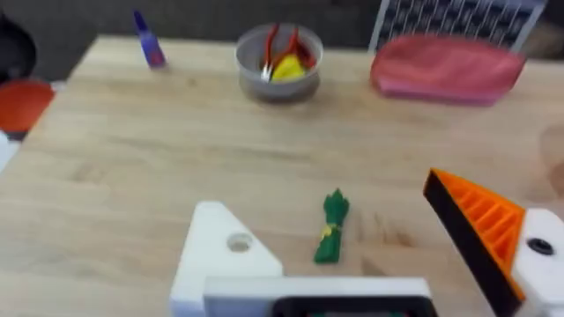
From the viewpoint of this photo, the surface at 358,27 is 93.8 in away.
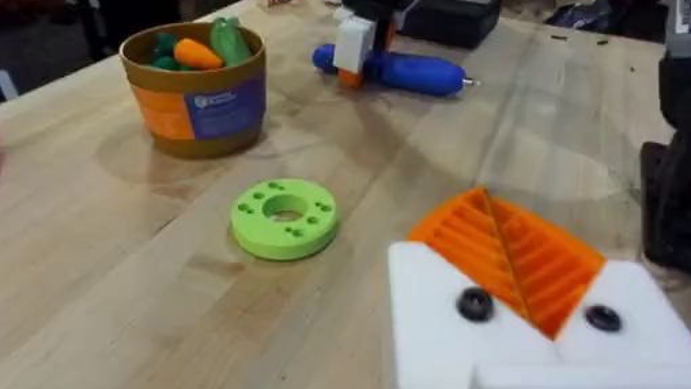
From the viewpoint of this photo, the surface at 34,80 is 103.1 in away.
